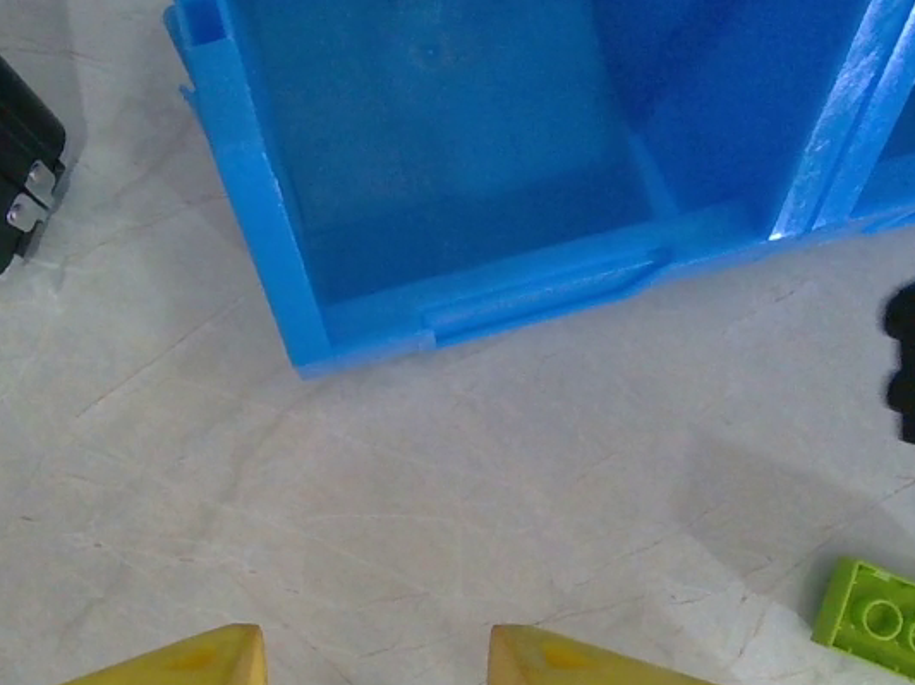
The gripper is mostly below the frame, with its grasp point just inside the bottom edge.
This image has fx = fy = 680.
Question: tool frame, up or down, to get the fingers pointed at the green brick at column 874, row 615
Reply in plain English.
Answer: In the tool frame, pointing straight at the green brick at column 874, row 615 requires the gripper to move down.

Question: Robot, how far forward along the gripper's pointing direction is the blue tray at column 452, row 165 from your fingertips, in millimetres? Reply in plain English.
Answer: The fingertips would draw level with the blue tray at column 452, row 165 after a forward move of 196mm.

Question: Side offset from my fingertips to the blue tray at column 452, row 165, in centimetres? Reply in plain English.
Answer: I need to move sideways to line up with the blue tray at column 452, row 165, and the move is 3.0cm right.

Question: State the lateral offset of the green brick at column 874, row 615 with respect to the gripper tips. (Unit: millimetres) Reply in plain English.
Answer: Centering the tool tip on the green brick at column 874, row 615 calls for a sideways translation of 171mm right.

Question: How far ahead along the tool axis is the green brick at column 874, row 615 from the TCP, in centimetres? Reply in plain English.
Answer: In the pointing direction, the distance still to close between the jaws and the green brick at column 874, row 615 is 10.5cm.

